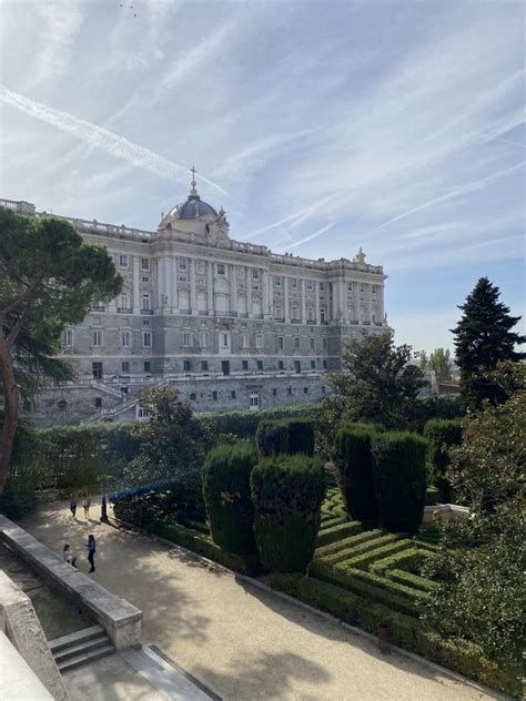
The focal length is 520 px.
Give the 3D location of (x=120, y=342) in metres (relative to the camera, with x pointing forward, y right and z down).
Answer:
(53.84, -14.68, -0.86)

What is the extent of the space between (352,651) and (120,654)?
193 inches

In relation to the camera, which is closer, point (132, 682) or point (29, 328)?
point (132, 682)

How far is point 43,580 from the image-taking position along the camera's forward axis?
13609mm

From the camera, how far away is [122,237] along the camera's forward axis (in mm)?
54938

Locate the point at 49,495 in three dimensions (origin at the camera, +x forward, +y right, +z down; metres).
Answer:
(24.89, -10.17, 6.89)

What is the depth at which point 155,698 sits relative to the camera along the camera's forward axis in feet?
29.4

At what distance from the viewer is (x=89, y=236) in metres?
50.9

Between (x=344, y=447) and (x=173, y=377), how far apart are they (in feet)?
105

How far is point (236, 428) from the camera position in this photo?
3516 cm

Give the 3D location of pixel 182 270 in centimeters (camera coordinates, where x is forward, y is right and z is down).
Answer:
(5841, -899, -899)

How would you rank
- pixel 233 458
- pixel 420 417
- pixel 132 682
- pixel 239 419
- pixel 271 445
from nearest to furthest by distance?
pixel 132 682 < pixel 233 458 < pixel 271 445 < pixel 420 417 < pixel 239 419

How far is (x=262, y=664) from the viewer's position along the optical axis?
10.8 meters

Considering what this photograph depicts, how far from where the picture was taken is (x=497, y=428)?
1094 centimetres

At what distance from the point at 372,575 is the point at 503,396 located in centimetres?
1827

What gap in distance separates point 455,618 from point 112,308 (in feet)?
160

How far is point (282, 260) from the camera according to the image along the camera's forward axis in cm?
7081

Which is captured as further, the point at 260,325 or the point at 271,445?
the point at 260,325

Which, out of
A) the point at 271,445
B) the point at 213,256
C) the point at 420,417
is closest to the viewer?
the point at 271,445

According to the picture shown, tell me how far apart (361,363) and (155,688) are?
20.3 metres

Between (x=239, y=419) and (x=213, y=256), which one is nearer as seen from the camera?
(x=239, y=419)

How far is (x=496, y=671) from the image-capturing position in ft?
32.0

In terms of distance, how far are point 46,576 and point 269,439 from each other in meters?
11.1
